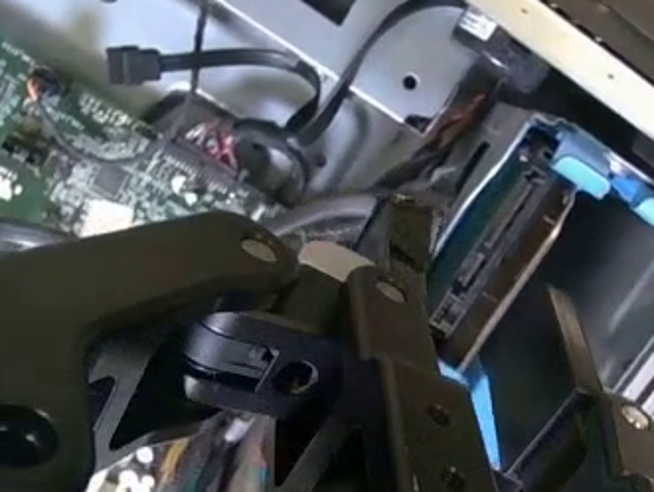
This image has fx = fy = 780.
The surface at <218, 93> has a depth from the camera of 35.6 centimeters.
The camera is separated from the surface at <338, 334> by 10.6 centimeters.
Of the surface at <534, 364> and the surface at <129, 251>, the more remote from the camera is the surface at <534, 364>.
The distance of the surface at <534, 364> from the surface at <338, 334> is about 4.4 centimeters.
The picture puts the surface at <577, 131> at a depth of 21.0 centimeters.
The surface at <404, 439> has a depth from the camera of 8.1 centimeters.
